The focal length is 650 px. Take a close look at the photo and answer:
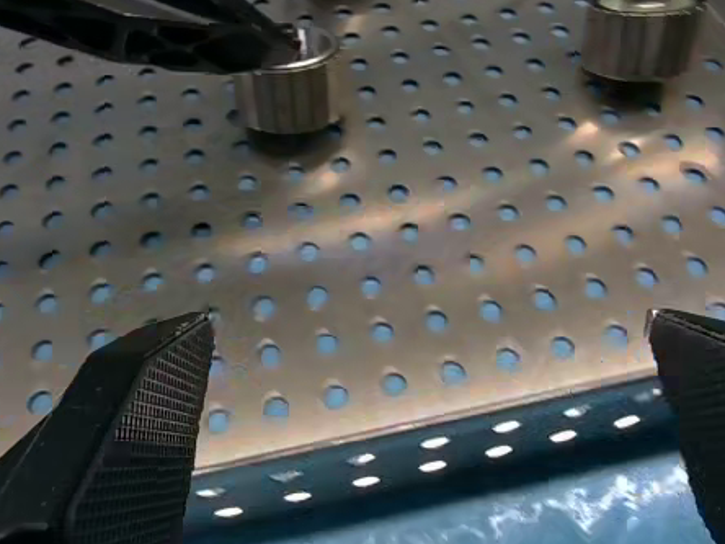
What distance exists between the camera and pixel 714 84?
0.23m

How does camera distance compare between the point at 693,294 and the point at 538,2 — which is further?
the point at 538,2

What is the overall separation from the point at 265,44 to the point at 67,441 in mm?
150

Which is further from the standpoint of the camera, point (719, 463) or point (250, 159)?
point (250, 159)

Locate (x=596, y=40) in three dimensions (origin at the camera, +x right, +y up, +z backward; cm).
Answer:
(8.1, 8.0, -22.1)

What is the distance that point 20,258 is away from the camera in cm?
19.7

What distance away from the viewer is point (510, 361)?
176mm

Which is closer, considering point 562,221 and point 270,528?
point 270,528

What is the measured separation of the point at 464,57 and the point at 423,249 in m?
0.09

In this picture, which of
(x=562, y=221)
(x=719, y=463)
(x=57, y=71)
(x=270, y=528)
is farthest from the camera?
(x=57, y=71)

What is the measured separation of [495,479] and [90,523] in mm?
122

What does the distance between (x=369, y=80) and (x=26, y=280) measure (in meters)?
0.13

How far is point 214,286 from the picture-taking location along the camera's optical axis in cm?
19.0

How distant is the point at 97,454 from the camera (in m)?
0.07

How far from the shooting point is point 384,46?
24.3 cm

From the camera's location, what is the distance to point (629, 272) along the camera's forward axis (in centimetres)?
18.7

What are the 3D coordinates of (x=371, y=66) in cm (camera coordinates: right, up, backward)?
(0.3, 7.6, -23.8)

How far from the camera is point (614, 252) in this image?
190 millimetres

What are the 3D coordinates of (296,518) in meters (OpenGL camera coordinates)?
(-0.017, -0.062, -0.164)

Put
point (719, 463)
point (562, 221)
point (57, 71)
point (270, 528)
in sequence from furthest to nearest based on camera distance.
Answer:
point (57, 71)
point (562, 221)
point (270, 528)
point (719, 463)

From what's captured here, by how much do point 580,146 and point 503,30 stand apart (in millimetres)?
63

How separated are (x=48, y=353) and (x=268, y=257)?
68 millimetres

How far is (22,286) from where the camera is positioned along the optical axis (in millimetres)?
192
